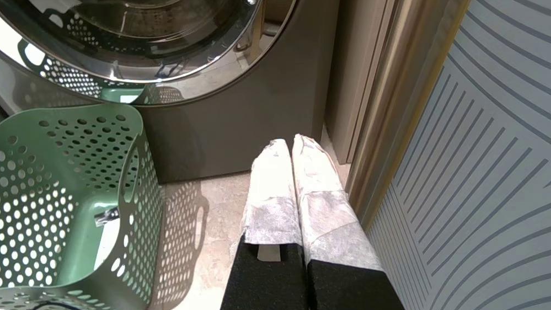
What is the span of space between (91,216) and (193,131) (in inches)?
14.35

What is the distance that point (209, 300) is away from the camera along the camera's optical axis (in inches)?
29.50

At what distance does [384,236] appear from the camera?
0.478 metres

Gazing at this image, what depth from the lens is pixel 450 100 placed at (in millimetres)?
290

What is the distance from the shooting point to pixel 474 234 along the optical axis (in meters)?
0.282

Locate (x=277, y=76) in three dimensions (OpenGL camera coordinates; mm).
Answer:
(3, 155, -711)

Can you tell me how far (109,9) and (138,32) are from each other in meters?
0.055

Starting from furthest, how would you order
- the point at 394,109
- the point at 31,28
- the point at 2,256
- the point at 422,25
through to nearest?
the point at 2,256
the point at 31,28
the point at 394,109
the point at 422,25

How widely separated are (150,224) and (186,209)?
0.511 ft

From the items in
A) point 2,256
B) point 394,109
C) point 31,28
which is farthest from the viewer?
point 2,256

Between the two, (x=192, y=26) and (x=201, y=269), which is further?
(x=201, y=269)

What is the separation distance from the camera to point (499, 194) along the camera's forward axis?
24.9 centimetres

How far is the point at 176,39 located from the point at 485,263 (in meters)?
0.552

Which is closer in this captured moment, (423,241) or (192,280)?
(423,241)

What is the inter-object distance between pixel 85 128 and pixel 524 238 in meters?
0.751

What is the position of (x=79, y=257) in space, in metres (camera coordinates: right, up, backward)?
(-0.461, -0.240, -0.810)

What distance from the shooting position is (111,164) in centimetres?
82.3

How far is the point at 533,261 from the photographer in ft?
0.753

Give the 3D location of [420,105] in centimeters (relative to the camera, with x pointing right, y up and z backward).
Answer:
(13.2, 4.5, -33.2)

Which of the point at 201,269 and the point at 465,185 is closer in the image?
the point at 465,185

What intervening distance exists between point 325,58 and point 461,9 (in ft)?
1.561

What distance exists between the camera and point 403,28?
0.290 metres
